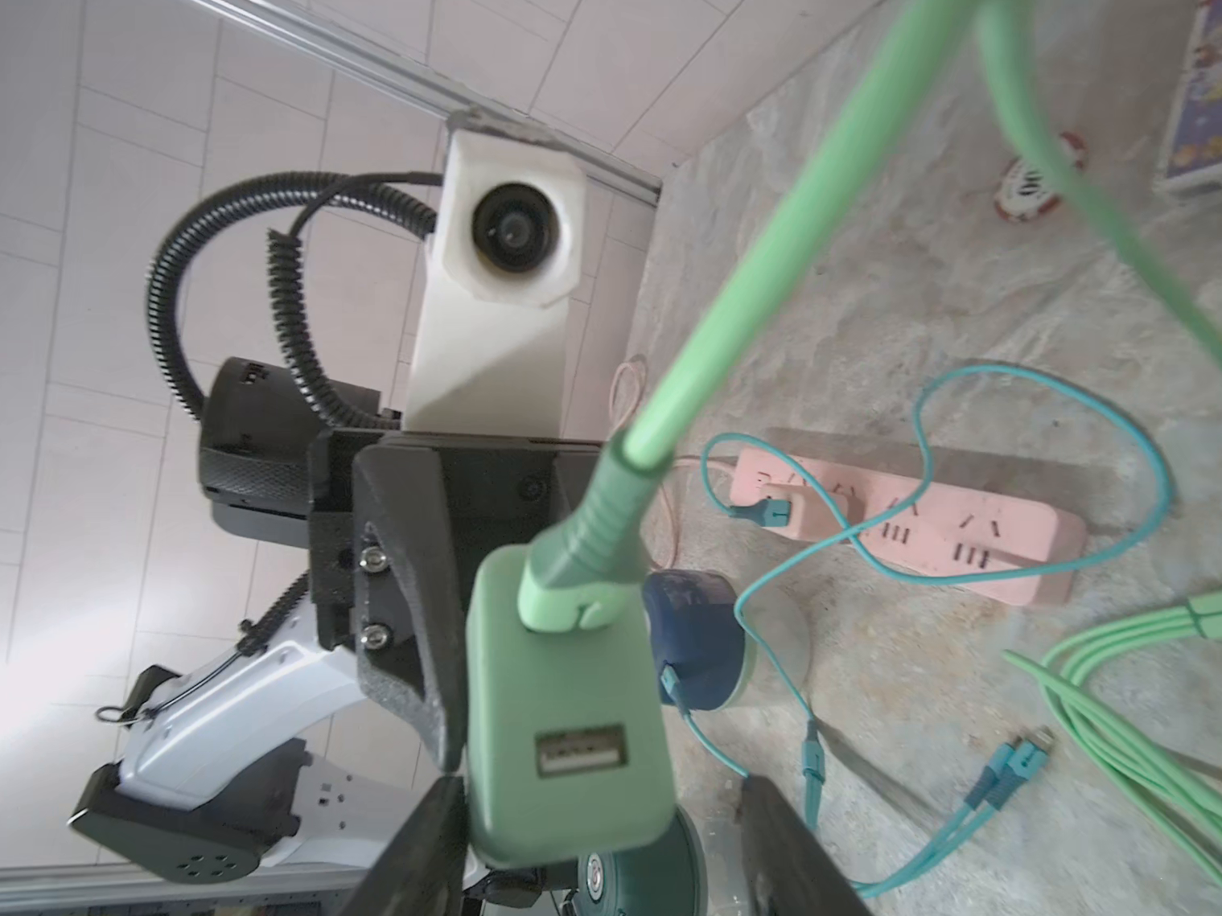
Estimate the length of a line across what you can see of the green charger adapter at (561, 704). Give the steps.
Physical size: about 3.0 cm
Endpoints: (470, 708), (659, 700)
Size in pixels = sqrt((659 - 470)^2 + (708 - 700)^2) = 189 px
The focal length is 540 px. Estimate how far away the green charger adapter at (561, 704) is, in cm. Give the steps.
Depth = focal length * physical size / size in pixels = 540 * 3.0 / 189 = 8.6 cm
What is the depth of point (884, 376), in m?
0.360
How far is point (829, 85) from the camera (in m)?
0.462
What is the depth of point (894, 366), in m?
0.354
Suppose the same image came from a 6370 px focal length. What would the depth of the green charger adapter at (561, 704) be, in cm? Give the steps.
Depth = focal length * physical size / size in pixels = 6370 * 3.0 / 189 = 101.1 cm
